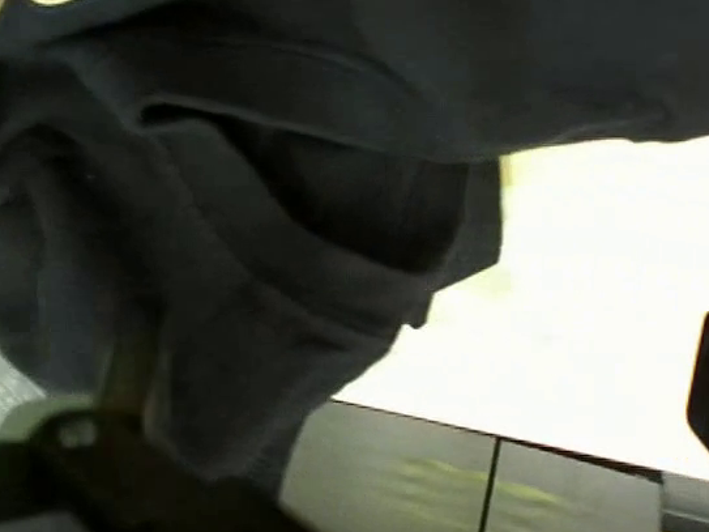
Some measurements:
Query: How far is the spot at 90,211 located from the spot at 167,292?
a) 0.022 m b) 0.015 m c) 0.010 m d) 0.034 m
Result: d
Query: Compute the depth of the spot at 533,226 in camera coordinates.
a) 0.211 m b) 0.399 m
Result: b
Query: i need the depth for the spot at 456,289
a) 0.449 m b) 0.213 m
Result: a
